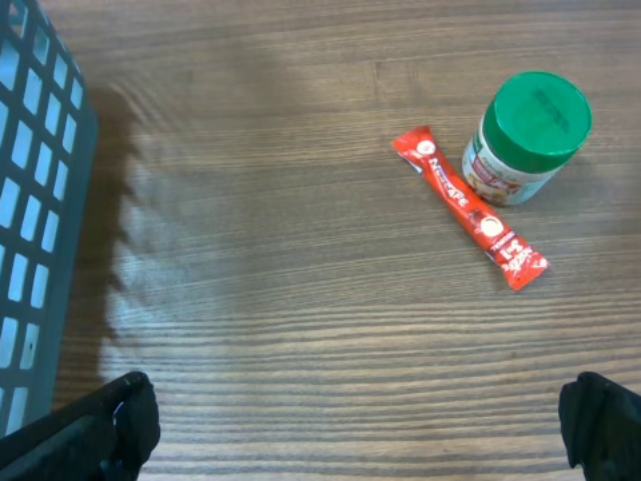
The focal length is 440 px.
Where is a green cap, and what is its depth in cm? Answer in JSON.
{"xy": [538, 118], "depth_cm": 28.2}
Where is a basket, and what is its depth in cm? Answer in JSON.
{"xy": [15, 114], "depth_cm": 24.1}
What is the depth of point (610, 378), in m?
0.314
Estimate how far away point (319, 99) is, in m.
0.379
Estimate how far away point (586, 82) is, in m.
0.396
